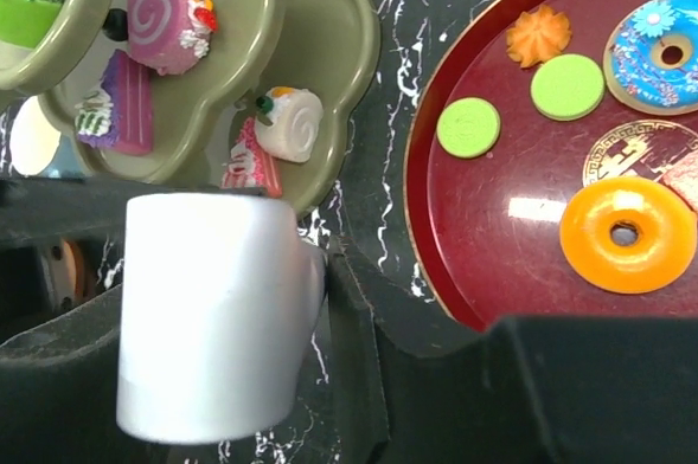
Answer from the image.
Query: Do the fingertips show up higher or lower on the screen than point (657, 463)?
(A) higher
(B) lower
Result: (A) higher
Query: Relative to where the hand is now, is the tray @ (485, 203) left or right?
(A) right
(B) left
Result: (A) right
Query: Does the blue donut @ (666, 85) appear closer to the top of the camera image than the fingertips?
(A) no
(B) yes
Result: (B) yes
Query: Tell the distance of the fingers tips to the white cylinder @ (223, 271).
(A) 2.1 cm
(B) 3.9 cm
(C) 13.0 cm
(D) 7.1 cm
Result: (D) 7.1 cm
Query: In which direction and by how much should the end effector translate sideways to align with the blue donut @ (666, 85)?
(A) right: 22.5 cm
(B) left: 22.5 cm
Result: (A) right: 22.5 cm
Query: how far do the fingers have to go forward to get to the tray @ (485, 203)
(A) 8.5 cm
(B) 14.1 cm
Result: (B) 14.1 cm
